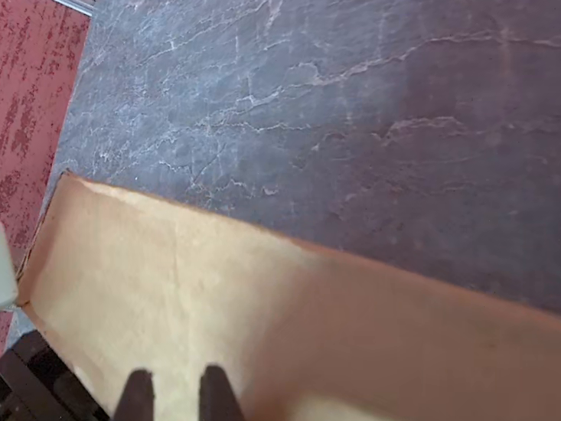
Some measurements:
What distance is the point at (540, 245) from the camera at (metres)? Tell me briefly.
The distance between the lens and the point at (540, 245) is 0.234 m.
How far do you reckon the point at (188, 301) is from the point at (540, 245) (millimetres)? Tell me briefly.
The estimated distance from the point at (540, 245) to the point at (188, 301) is 165 mm.
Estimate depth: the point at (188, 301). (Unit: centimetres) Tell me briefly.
The camera is separated from the point at (188, 301) by 12.0 cm.
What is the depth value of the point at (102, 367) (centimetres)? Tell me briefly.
The depth of the point at (102, 367) is 13.6 cm.
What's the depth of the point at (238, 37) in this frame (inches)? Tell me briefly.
Measured from the camera, the point at (238, 37) is 15.6 in away.
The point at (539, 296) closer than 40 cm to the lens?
yes
